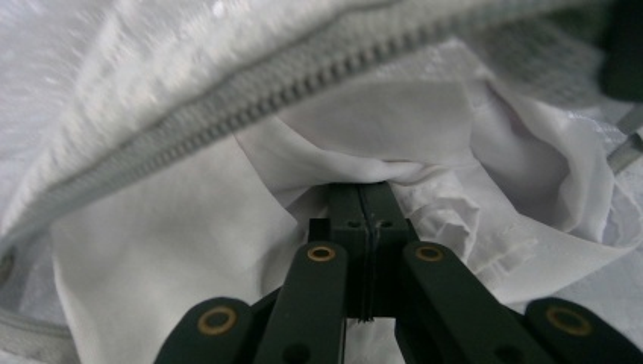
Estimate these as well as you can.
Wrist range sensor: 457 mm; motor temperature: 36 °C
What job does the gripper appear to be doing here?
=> It seems to be putting cloth into a zippered mesh bag or taking it out.
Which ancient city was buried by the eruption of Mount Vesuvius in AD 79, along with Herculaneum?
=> Pompeii
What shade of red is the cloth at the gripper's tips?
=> It's white, not red.
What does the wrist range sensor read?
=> 457 mm
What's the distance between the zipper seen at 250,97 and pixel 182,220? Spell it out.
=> five centimetres
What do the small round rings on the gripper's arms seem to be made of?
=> They seem to be made of a brass-coloured metal.
